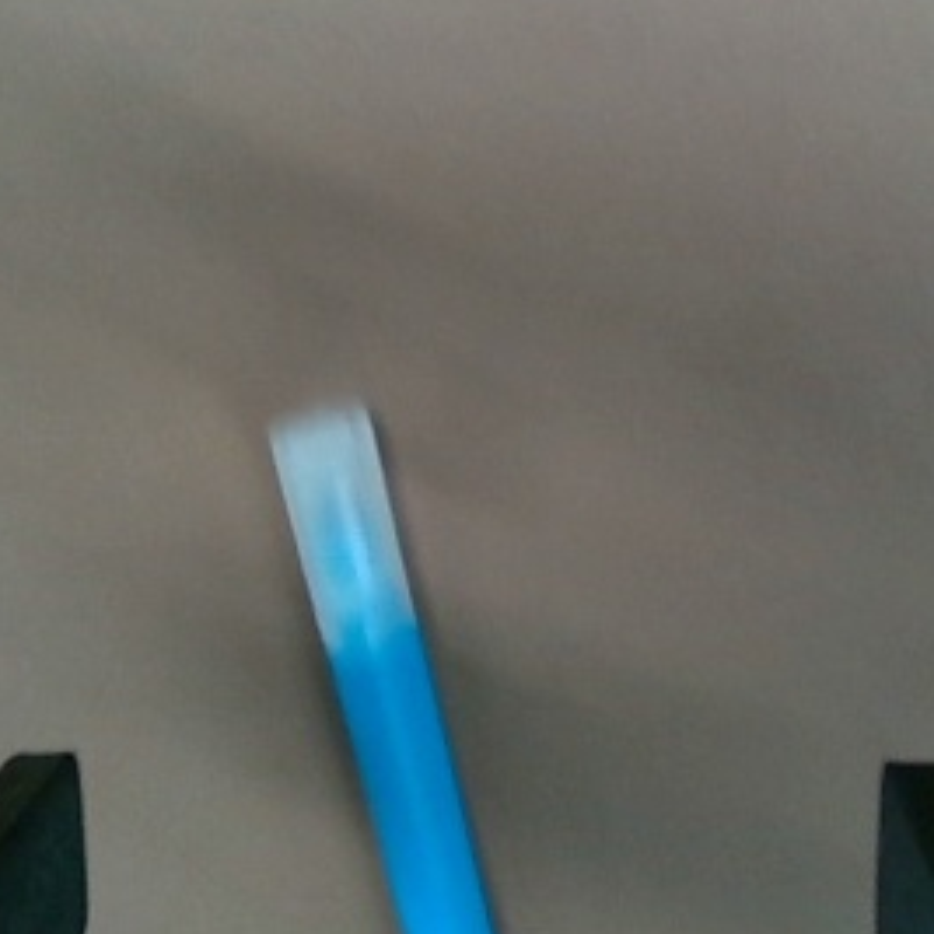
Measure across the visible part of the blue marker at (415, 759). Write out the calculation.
Real size ≈ 1.5 cm
Endpoints: (361, 773), (449, 751)
Size in pixels = √((449 − 361)² + (773 − 751)²) = 91 px
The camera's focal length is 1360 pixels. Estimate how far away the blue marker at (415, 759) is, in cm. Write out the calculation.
Distance from the camera = focal length × real size ÷ size in pixels = 1360 × 1.5 ÷ 91 = 22.4 cm
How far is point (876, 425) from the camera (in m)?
0.209
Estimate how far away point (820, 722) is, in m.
0.227
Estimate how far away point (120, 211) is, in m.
0.199
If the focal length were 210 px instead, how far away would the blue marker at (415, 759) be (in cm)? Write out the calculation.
Distance from the camera = focal length × real size ÷ size in pixels = 210 × 1.5 ÷ 91 = 3.5 cm
